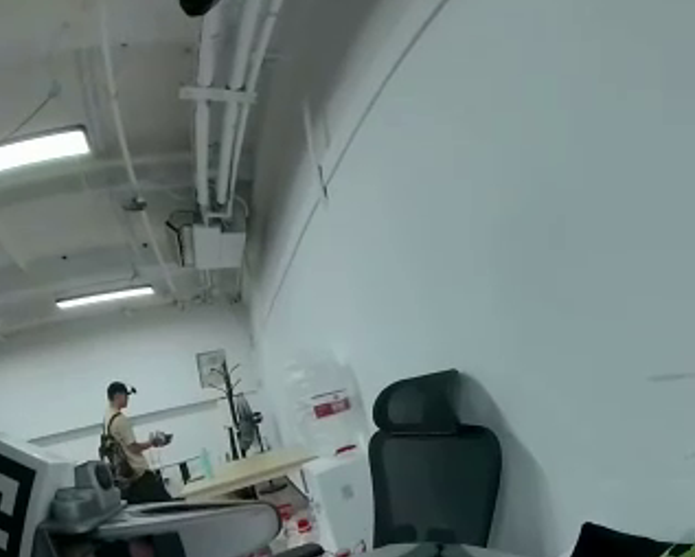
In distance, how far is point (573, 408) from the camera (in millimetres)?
486

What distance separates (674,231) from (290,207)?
221.8cm

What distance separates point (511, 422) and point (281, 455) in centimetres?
232.8

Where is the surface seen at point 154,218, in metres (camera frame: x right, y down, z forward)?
(-1.916, -0.666, 3.394)

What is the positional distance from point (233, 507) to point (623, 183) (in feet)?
2.113

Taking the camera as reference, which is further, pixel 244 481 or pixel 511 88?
pixel 244 481

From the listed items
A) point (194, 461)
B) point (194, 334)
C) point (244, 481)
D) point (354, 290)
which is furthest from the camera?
point (194, 334)

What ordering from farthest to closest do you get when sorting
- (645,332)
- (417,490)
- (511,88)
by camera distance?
(417,490) → (511,88) → (645,332)

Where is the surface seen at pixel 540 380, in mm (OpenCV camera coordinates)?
(383, 190, 568)

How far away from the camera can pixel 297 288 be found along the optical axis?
2.354 meters

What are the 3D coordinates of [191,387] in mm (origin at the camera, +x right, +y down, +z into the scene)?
(-2441, 1508, 4939)

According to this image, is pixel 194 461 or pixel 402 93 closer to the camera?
pixel 402 93

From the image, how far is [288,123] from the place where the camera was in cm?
238.9

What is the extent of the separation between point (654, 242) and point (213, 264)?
12.920 ft

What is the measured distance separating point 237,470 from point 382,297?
6.334 ft

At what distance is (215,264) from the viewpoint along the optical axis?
382.4cm

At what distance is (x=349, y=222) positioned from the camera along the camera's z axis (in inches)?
57.73

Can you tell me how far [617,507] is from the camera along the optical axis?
361mm

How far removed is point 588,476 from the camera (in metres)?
0.430

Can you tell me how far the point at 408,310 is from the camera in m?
1.048

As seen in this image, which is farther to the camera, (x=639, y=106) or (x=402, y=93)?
(x=402, y=93)

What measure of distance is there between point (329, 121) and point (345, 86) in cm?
20.2

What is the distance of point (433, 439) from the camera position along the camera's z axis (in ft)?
2.523
